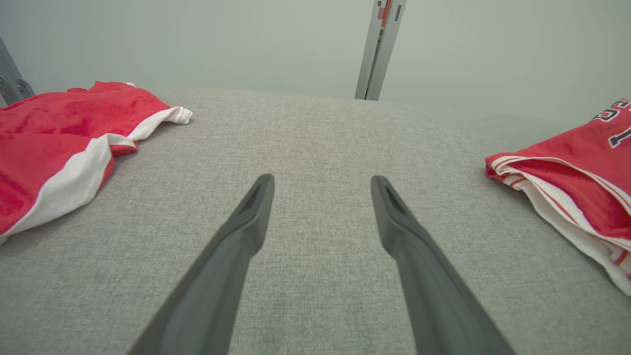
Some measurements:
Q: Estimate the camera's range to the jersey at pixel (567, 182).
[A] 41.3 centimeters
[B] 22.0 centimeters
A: [B]
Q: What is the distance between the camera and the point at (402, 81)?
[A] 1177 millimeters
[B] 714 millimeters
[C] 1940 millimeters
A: [B]
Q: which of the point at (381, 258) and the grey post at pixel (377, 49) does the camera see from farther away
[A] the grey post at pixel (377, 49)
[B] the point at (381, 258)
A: [A]
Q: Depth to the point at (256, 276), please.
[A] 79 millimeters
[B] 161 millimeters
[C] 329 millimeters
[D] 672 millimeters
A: [B]
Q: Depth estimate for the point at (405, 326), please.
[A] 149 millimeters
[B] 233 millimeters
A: [A]
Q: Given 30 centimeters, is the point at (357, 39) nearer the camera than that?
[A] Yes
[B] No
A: [B]
